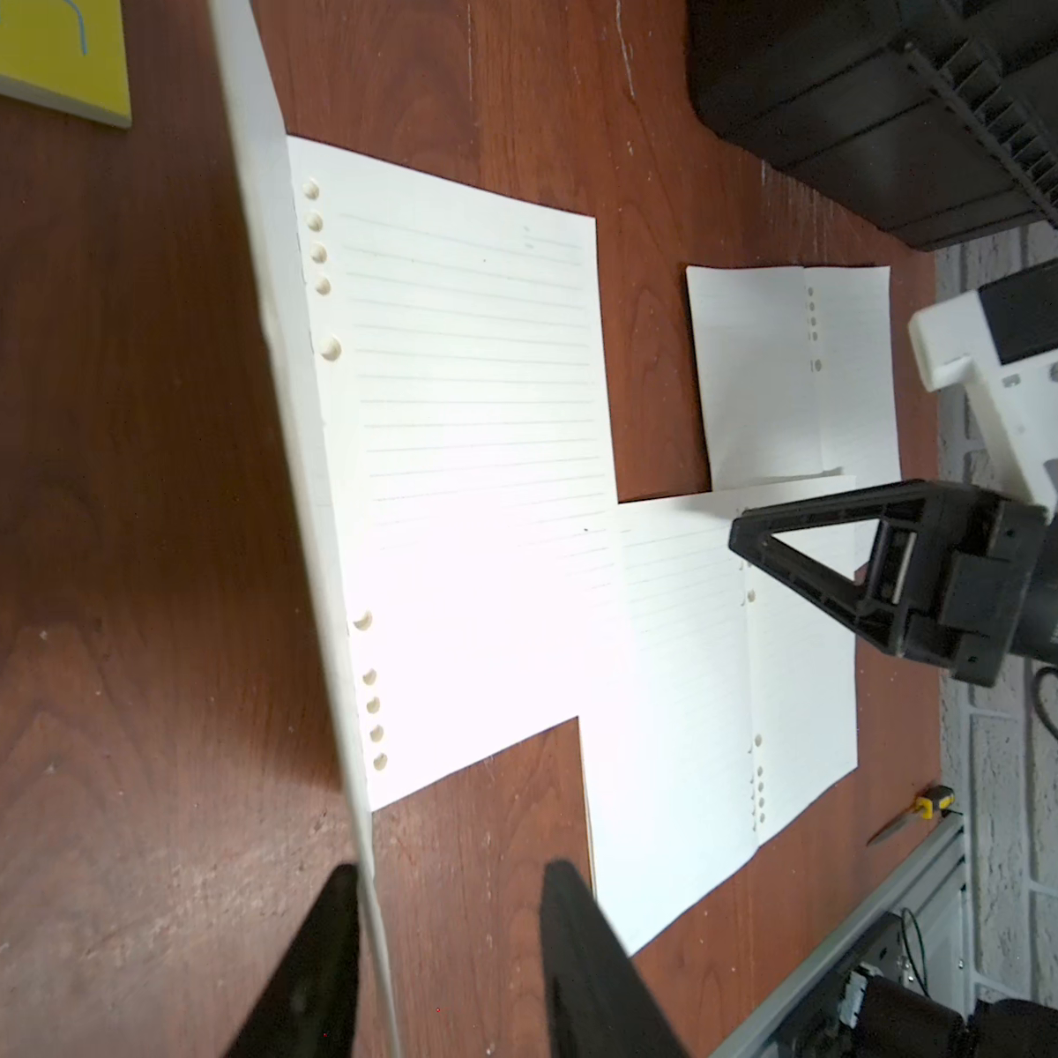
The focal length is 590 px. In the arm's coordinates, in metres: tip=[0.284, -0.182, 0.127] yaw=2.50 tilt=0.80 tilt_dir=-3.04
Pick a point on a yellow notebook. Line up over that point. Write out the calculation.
Yellow notebook: pixel (33, 49)
Where the gripper would land: (243, 721)
Gap right in the picture ≈ -0.056 m
Gap up in the picture ≈ 0.170 m
Picture right, in the arm's axes = (cos(yaw), sin(yaw)) = (cos(2.50), sin(2.50)) = (-0.801, 0.598)
Picture up, in the arm's axes = (-sin(yaw), cos(yaw)) = (-0.598, -0.801)
Move = gap right · picture right + gap up · picture up = -0.056 · (-0.801, 0.598) + 0.170 · (-0.598, -0.801) = (-0.057, -0.170) m
New position = tip + move = (0.284, -0.182) + (-0.057, -0.170) = (0.227, -0.352) m
Distance to move = √((-0.057)² + (-0.170)²) = 0.179 m
Lined up to begin with (within 0.02 m)? 0.179 ≥ 0.02, so no
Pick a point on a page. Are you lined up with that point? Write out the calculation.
Page: pixel (450, 277)
Where the gripper would land: (243, 721)
Gap right in the picture ≈ 0.075 m
Gap up in the picture ≈ 0.150 m
Picture right, in the arm's axes = (cos(yaw), sin(yaw)) = (cos(2.50), sin(2.50)) = (-0.801, 0.598)
Picture up, in the arm's axes = (-sin(yaw), cos(yaw)) = (-0.598, -0.801)
Move = gap right · picture right + gap up · picture up = 0.075 · (-0.801, 0.598) + 0.150 · (-0.598, -0.801) = (-0.150, -0.075) m
New position = tip + move = (0.284, -0.182) + (-0.150, -0.075) = (0.134, -0.257) m
Distance to move = √((-0.150)² + (-0.075)²) = 0.168 m
Lined up (within 0.02 m)? 0.168 ≥ 0.02, so no
